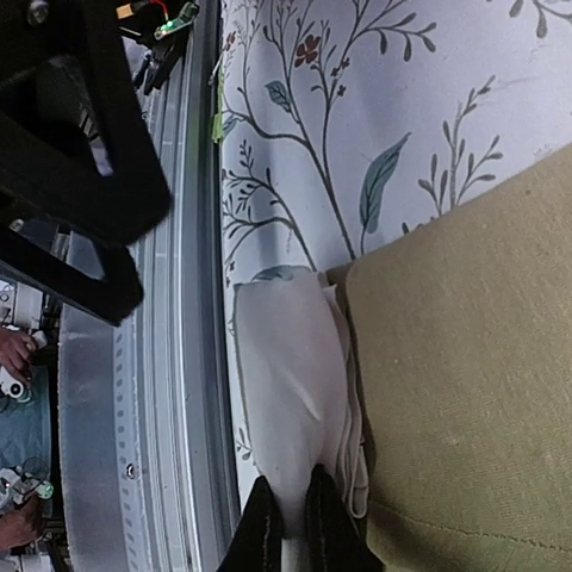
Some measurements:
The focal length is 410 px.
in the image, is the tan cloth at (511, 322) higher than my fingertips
yes
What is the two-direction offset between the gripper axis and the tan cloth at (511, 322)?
right 40 millimeters, then up 51 millimeters
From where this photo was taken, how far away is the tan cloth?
about 69 millimeters
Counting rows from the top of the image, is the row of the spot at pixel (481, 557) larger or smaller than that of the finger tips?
larger
